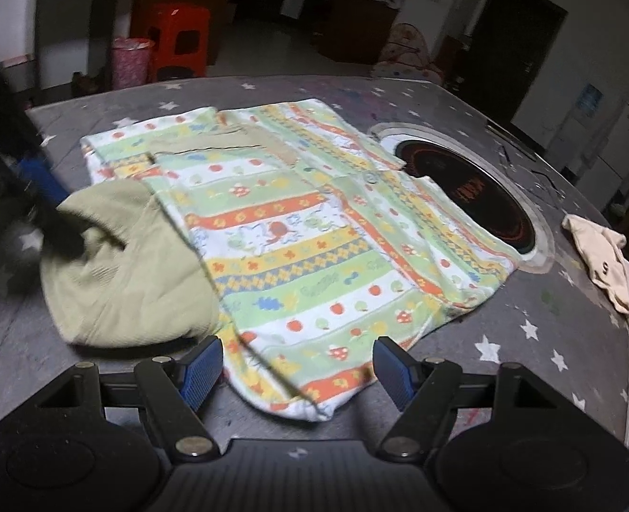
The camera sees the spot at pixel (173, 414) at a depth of 0.065 meters.
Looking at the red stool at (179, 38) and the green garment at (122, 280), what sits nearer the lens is the green garment.
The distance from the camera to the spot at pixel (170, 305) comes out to 0.172 meters.
